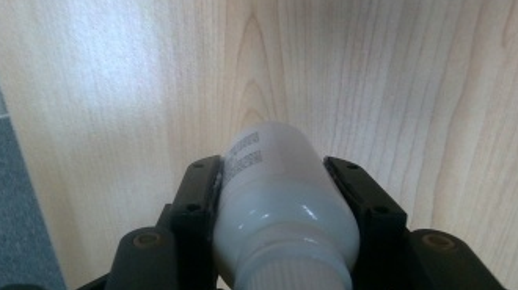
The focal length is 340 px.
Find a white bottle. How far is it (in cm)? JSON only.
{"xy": [286, 234], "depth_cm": 6.8}
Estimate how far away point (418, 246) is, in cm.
6.9
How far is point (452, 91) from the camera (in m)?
0.182
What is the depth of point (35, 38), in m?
0.159
